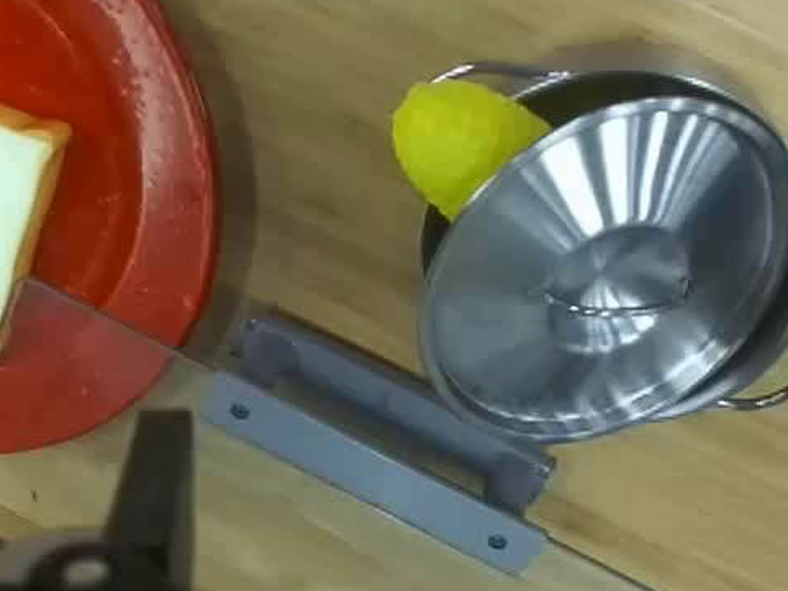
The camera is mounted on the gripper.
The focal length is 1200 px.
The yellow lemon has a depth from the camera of 13.0 inches.
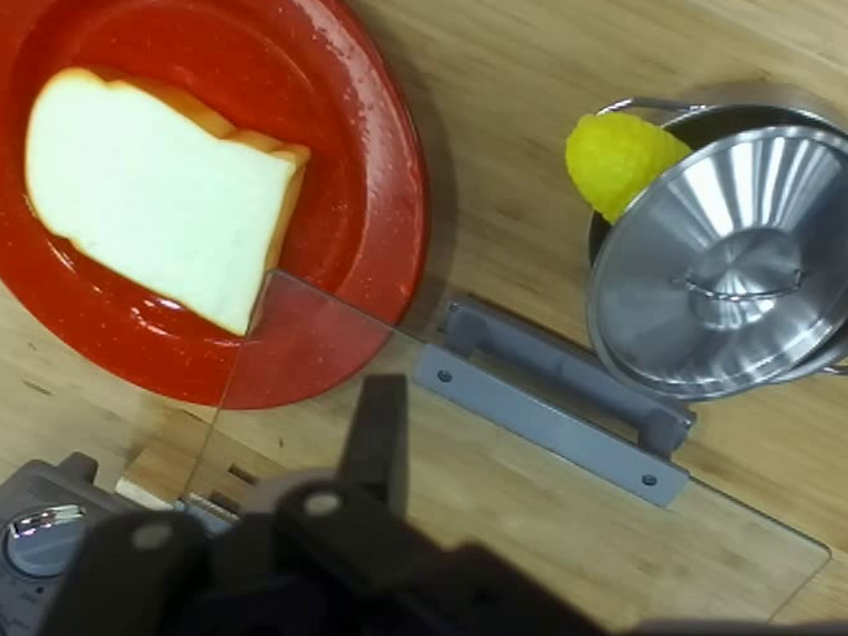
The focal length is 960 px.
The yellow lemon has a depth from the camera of 13.0 inches.
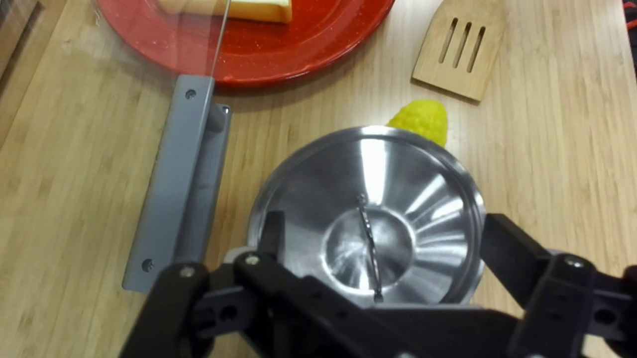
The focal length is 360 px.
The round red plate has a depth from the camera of 11.5 inches.
